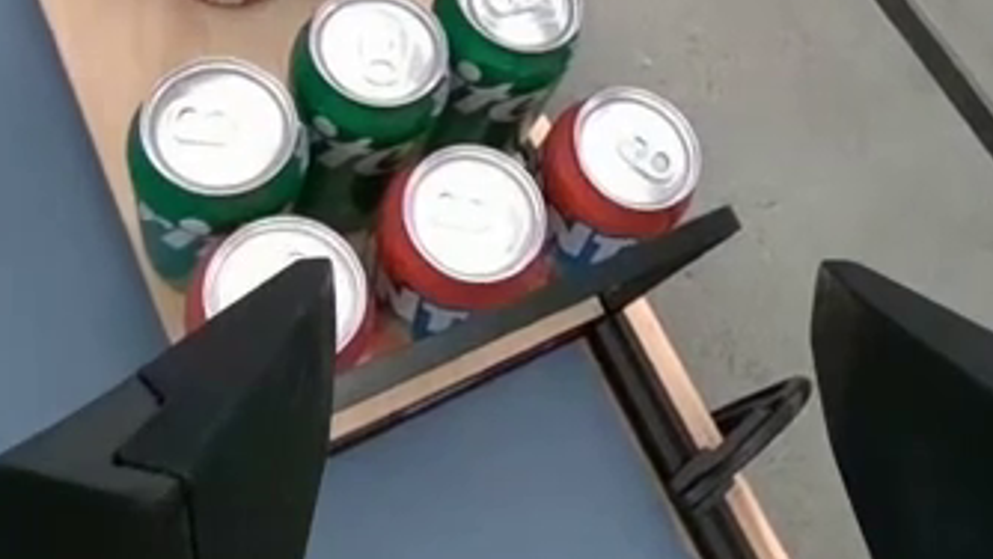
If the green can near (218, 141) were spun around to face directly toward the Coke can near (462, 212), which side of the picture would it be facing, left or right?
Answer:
right
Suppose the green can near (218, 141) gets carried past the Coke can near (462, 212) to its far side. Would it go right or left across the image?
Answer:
right
